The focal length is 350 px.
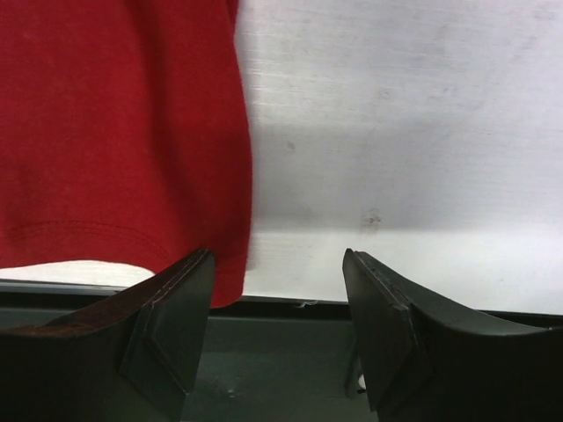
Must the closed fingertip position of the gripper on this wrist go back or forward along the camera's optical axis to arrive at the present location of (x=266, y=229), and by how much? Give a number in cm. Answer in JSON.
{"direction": "forward", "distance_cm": 2.1}

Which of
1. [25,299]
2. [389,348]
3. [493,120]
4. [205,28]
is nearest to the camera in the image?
[389,348]

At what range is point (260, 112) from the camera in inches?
5.40

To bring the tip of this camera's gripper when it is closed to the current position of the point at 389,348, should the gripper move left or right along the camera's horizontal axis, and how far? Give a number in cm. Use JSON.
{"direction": "right", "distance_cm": 3.2}

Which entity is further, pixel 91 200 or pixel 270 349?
pixel 270 349

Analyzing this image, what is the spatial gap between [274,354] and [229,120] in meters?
0.16

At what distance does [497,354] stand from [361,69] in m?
0.11

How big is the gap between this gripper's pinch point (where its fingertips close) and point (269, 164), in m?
0.04

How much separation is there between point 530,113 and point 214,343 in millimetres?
208

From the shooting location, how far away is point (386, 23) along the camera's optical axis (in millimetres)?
118

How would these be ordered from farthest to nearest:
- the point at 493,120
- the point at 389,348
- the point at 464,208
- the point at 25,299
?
the point at 25,299 > the point at 464,208 > the point at 493,120 > the point at 389,348

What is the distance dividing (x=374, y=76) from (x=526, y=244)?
0.12 meters

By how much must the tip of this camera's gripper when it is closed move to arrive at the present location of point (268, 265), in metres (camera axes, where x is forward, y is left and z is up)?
(0.034, 0.003, -0.010)

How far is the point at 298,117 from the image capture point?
0.14 metres

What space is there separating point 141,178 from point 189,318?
2.51 inches

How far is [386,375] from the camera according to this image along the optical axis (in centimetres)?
9.5

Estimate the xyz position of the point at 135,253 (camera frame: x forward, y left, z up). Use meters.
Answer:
(0.166, 0.070, -0.021)

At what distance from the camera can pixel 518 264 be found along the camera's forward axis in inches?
7.07

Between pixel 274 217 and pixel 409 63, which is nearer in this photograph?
pixel 409 63

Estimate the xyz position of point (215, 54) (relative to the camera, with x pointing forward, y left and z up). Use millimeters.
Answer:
(118, 22, 53)

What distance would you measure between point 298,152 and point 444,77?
0.203 feet

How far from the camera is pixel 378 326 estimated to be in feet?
0.33

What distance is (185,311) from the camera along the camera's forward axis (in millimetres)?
109

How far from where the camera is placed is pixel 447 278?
0.612 feet

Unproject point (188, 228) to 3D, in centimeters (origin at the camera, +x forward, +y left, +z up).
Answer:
(15.6, 4.1, -0.8)

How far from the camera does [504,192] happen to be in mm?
155

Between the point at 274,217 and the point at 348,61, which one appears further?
the point at 274,217
